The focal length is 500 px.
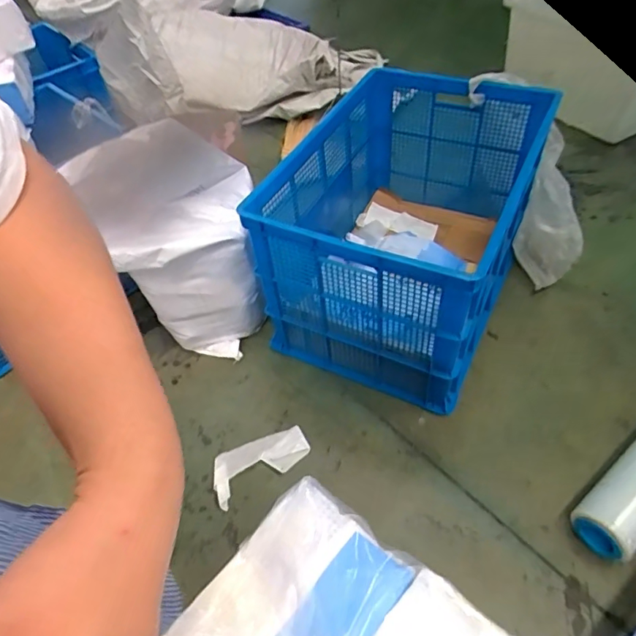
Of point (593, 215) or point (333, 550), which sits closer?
point (333, 550)

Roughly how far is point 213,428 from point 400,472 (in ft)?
1.620

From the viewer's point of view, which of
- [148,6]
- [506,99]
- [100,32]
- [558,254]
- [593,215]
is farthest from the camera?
[148,6]

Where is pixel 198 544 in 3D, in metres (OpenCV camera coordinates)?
(-0.273, 0.519, 1.136)

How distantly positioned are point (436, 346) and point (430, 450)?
28.7 centimetres

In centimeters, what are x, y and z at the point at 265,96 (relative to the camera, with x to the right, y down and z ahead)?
(-23.4, -99.0, 222.3)

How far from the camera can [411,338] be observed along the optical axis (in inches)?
46.20

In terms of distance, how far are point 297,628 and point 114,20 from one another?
7.269ft

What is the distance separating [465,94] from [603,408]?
962 millimetres

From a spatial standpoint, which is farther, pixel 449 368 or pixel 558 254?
pixel 558 254

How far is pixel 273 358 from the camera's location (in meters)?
1.476

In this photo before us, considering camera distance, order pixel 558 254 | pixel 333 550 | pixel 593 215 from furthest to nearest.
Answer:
pixel 593 215 → pixel 558 254 → pixel 333 550

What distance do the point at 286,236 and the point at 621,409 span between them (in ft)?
3.076

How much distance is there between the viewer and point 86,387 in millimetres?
210

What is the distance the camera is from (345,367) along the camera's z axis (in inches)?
55.30

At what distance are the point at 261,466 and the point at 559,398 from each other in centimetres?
81.1

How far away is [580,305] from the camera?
5.056 feet

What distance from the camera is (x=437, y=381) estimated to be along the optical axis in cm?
126.4

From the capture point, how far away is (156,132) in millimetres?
1042

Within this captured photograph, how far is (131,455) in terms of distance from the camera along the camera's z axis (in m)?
0.197

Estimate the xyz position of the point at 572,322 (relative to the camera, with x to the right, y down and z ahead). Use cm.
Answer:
(76.4, 1.4, 149.3)

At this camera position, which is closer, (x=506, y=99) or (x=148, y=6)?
(x=506, y=99)

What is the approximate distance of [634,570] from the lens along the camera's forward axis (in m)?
1.001
